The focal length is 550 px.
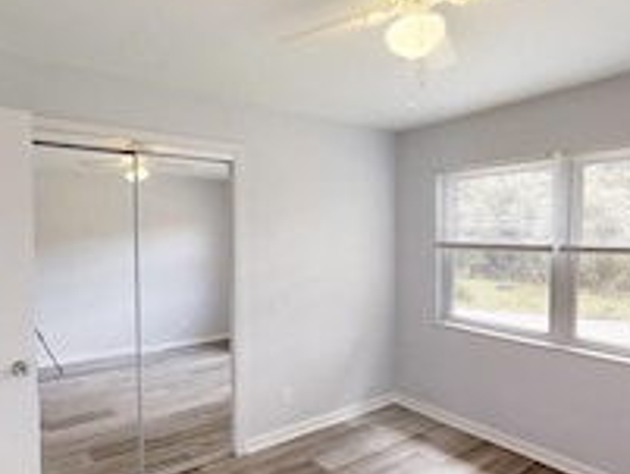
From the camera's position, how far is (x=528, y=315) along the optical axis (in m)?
3.45

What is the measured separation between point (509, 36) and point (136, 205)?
217 centimetres

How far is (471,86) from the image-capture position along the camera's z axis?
3036mm

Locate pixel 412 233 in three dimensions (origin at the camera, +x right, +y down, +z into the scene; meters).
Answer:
(0.69, -0.02, 4.05)

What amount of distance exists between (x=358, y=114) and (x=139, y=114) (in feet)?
4.70

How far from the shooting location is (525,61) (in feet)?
8.71

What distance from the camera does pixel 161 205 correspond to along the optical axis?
3292mm

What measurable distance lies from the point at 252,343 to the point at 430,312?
133 centimetres

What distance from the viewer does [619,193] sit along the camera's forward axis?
297cm

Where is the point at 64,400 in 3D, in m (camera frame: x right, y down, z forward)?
(-1.69, 1.09, 3.57)

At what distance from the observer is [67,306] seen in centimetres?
359

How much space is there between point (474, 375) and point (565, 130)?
5.26 feet

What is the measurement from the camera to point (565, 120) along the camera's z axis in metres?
3.12

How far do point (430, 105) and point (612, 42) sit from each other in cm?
113

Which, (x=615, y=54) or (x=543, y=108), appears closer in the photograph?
(x=615, y=54)

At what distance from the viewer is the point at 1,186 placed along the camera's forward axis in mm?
2066

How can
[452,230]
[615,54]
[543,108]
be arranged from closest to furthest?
[615,54], [543,108], [452,230]

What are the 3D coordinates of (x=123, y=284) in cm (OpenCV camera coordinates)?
(-124, 30, 346)

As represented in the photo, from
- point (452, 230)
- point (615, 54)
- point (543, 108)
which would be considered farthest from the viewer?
point (452, 230)

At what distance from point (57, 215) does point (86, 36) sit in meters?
1.40

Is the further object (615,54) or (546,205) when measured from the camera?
(546,205)

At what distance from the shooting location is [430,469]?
122 inches
